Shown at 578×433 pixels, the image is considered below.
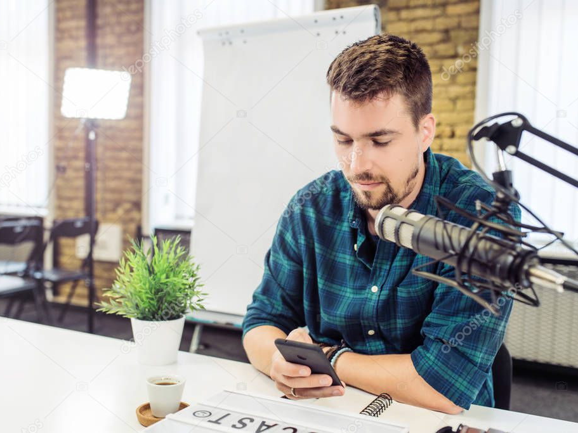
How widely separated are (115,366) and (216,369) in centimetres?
22

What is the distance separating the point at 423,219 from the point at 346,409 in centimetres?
49

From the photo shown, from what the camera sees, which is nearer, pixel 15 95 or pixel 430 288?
pixel 430 288

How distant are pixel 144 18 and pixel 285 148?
229 cm

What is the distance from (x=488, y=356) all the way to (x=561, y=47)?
2.46 metres

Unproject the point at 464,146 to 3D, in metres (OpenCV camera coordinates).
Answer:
(1.03, -0.41, 3.14)

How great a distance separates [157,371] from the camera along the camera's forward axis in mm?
1196

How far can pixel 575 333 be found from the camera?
116 inches

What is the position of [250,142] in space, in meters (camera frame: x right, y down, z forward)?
(-0.17, -0.33, 2.40)

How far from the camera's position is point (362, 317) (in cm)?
124

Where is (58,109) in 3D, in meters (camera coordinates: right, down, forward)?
(-1.88, -0.88, 4.36)

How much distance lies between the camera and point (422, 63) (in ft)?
3.82

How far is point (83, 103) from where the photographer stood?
3028 mm

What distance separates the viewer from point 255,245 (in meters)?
2.35

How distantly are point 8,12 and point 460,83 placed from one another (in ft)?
12.2

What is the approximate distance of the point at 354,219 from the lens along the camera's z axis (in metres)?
1.30

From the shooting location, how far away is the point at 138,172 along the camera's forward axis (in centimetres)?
408

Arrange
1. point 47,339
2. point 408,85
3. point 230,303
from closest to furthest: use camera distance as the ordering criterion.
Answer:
point 408,85
point 47,339
point 230,303

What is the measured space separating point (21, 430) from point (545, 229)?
86 centimetres

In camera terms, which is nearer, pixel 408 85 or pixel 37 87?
pixel 408 85

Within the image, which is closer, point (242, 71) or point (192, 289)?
point (192, 289)

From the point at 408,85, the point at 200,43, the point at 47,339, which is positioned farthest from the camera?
the point at 200,43

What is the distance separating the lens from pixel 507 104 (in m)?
3.08
